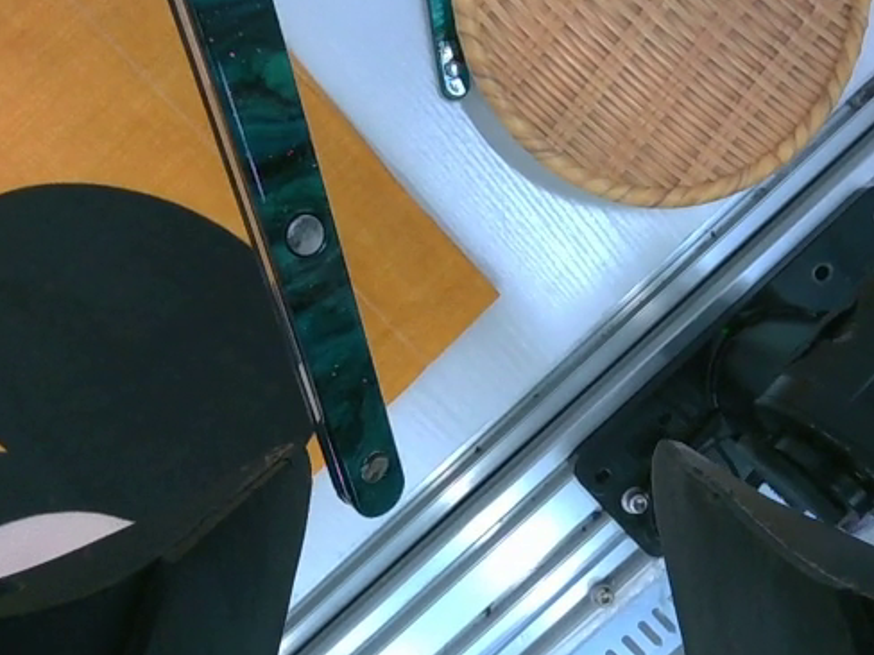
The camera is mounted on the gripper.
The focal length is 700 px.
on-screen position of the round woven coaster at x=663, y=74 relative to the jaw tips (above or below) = above
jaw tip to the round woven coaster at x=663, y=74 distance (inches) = 8.9
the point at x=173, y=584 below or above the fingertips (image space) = below
